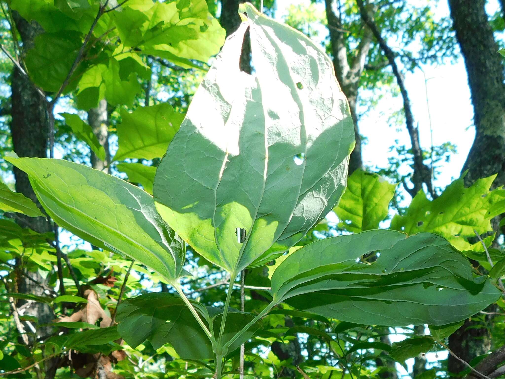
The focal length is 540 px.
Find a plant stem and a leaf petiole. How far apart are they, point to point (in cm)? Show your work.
Plant stem: pixel (226, 306), depth ~ 25.4 cm
Leaf petiole: pixel (193, 311), depth ~ 25.8 cm
Offset across the image ~ 1.6 cm
Depth offset = 25.8 - 25.4 = 0.4 cm
Straight-line distance = sqrt(offset across the image**2 + depth offset**2) = sqrt(1.6**2 + 0.4**2) = 1.6 cm
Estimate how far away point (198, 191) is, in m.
0.244
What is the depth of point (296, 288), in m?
0.269
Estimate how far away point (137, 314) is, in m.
0.309
